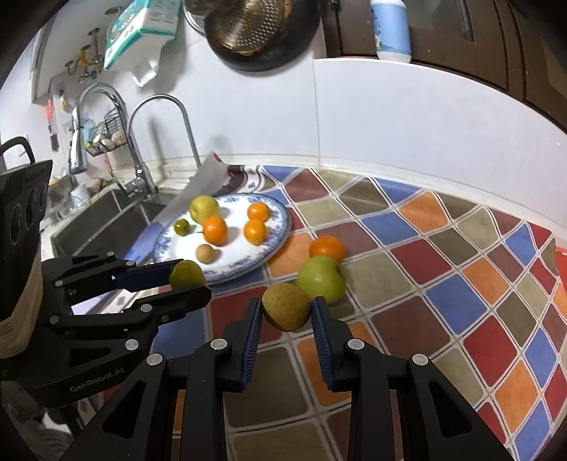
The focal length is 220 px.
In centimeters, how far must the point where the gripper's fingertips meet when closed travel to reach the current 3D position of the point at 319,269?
7.5

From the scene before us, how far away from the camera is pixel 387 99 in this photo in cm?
25.9

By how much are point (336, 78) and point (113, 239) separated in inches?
22.85

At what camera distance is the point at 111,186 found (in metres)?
0.740

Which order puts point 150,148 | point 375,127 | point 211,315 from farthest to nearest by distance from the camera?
point 150,148
point 375,127
point 211,315

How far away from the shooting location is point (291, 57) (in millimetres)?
264

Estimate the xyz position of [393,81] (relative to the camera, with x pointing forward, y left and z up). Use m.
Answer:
(0.234, -0.162, 0.247)

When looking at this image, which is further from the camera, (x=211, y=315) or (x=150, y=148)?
(x=150, y=148)

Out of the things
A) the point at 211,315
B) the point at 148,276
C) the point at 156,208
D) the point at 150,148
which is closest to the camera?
the point at 148,276

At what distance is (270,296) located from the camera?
0.373ft

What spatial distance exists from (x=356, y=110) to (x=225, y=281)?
1.065 feet

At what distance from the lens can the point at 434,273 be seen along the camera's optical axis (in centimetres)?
22.4

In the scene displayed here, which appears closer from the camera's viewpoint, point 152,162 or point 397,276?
point 397,276

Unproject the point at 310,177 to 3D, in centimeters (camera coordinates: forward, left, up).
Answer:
(38.2, -4.3, 11.9)

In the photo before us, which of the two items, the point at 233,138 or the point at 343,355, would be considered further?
the point at 233,138

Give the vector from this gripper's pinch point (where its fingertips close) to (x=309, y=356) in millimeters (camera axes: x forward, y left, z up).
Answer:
(47, -19, -64)

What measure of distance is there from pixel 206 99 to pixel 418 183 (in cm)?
46.2

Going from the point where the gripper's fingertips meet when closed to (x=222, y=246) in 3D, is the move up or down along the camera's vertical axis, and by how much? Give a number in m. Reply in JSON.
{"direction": "up", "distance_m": 0.032}

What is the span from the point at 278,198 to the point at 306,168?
0.251ft

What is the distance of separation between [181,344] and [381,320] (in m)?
0.205

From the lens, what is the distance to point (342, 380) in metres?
0.063

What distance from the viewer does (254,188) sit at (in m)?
0.437

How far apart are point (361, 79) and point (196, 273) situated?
0.349m

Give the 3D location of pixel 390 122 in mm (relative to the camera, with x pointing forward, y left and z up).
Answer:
(283, -166, 193)

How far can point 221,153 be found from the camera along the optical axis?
1.551ft

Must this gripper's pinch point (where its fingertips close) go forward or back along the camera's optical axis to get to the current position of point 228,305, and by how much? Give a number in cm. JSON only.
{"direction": "forward", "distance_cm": 9.8}

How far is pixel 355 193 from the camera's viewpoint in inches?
13.98
